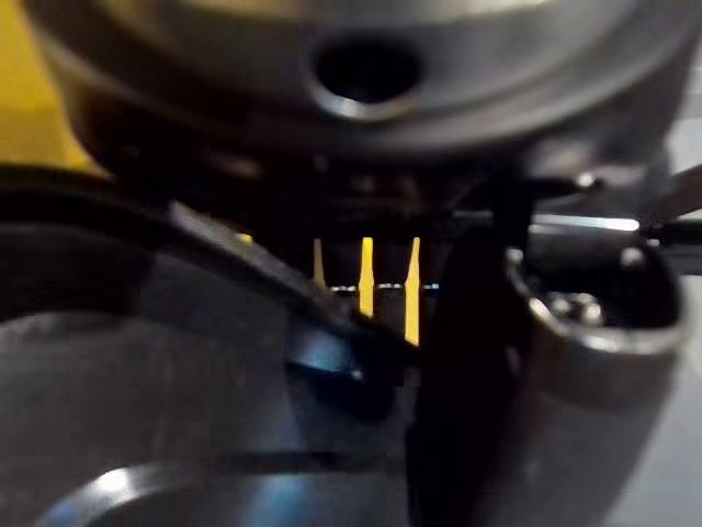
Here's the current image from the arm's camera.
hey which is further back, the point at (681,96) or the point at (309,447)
the point at (681,96)
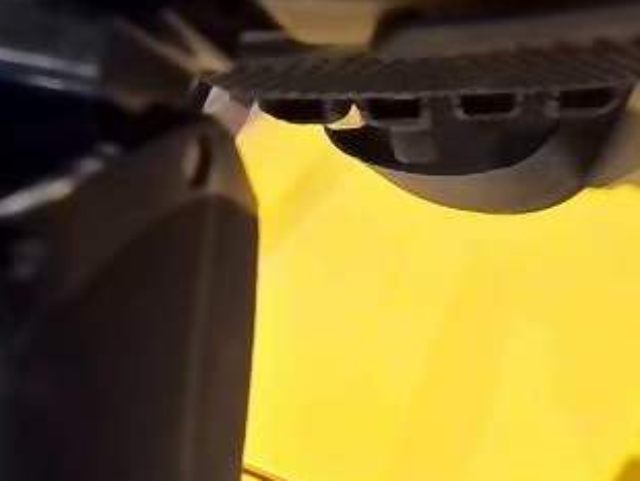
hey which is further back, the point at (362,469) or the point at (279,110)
the point at (362,469)
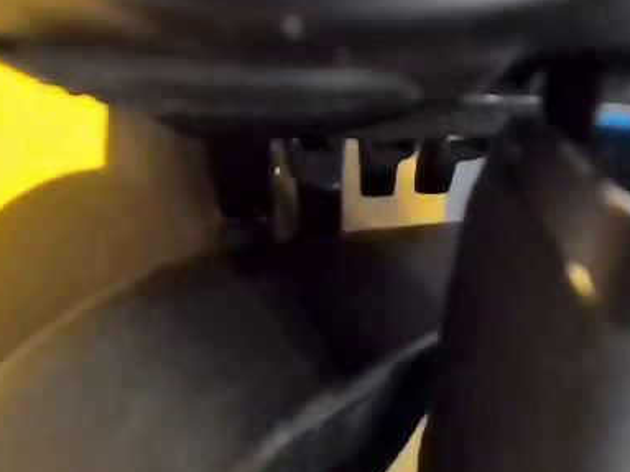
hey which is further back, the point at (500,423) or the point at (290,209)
the point at (290,209)
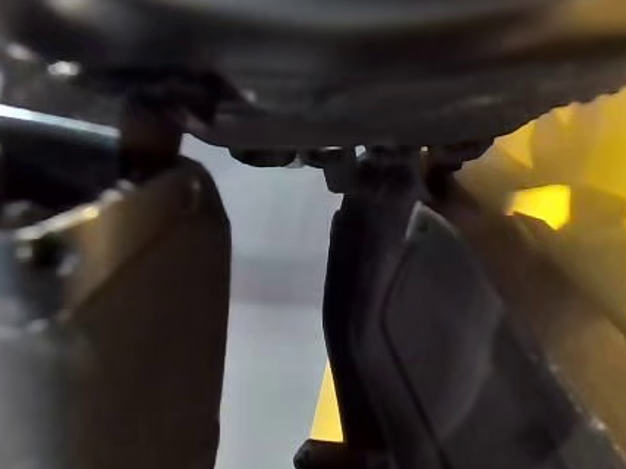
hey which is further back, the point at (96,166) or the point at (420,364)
the point at (420,364)
